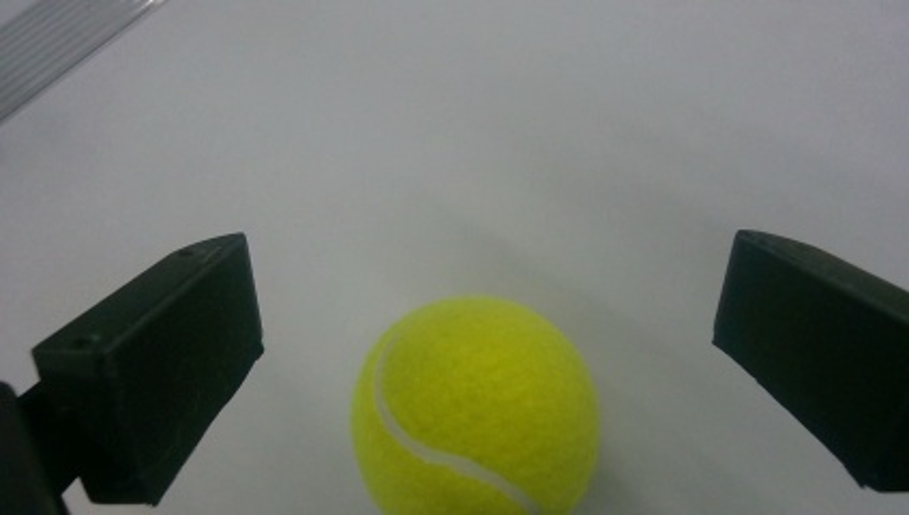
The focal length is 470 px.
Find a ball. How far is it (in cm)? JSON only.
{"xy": [477, 406], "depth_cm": 10.0}
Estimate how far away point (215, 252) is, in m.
0.08
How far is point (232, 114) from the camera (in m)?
0.25
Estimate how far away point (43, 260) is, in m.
0.23
